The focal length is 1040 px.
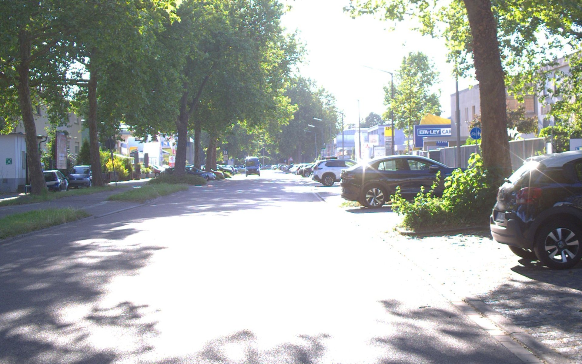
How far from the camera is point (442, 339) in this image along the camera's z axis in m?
8.63

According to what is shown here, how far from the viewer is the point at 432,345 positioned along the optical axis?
8.46m

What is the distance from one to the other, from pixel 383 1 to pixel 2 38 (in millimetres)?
22447

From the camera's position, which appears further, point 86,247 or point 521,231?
point 86,247

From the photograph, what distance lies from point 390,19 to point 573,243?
13277 mm

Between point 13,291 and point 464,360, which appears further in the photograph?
point 13,291

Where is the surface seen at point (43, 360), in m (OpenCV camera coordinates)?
(-1.82, 1.34, 7.70)

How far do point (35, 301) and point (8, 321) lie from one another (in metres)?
1.42

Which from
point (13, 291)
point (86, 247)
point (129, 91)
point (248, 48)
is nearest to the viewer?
point (13, 291)

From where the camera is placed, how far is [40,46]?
4511 centimetres

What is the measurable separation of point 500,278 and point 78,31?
33.3 metres

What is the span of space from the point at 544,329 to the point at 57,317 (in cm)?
449

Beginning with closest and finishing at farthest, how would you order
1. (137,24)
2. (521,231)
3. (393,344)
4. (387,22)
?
(393,344) → (521,231) → (387,22) → (137,24)

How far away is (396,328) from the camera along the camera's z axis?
9151mm

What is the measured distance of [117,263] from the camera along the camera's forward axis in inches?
596

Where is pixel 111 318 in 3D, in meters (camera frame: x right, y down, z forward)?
(-1.65, 1.29, 9.66)

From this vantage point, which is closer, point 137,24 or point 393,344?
point 393,344

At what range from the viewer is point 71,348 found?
817 centimetres

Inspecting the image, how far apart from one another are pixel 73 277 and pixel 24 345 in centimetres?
514

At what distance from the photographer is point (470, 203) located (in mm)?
20056

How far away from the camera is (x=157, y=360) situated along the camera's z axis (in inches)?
301

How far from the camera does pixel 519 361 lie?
25.4ft

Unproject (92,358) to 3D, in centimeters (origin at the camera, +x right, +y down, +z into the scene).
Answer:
(-144, 131, 763)
